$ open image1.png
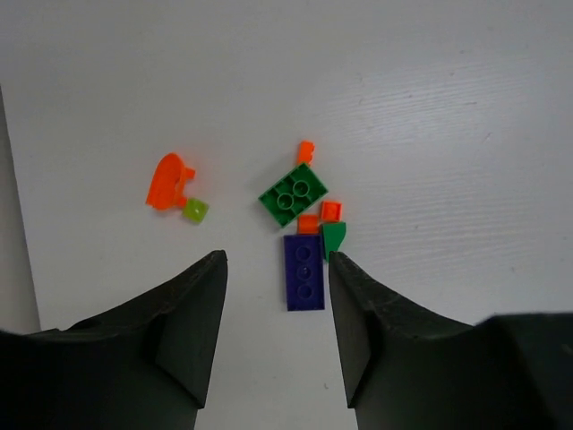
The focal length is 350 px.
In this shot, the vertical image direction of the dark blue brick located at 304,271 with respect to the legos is down.
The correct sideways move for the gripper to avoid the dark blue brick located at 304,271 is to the left.
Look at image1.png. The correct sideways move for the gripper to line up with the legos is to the right.
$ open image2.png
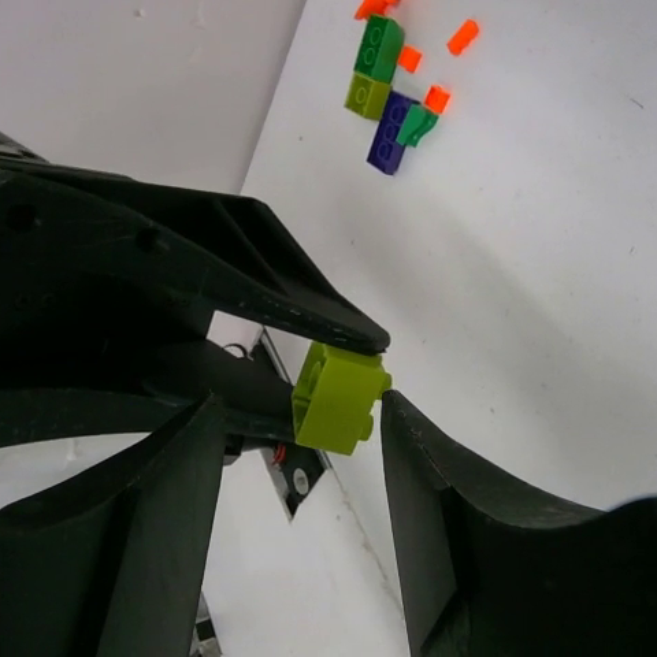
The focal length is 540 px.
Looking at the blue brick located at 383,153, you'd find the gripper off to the left in this shot.
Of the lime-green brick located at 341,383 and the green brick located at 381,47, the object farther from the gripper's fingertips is the green brick.
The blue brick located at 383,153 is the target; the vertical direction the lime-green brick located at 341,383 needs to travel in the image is up.
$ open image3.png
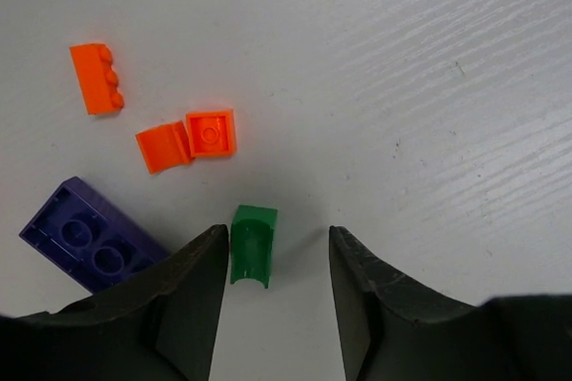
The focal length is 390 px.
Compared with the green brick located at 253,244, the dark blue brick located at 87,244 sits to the left in the photo.
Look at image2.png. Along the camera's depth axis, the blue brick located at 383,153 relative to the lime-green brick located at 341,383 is farther.
